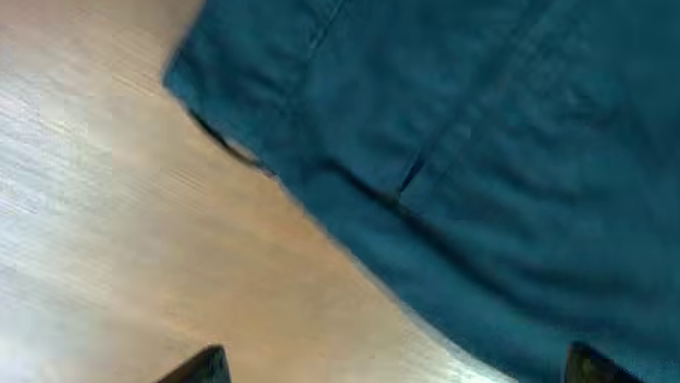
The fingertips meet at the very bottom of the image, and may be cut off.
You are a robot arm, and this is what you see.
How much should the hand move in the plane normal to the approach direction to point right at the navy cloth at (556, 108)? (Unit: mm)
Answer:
61 right, 21 up
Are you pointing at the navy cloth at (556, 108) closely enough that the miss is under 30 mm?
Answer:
no
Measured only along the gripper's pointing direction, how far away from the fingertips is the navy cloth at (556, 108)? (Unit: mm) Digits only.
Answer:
113
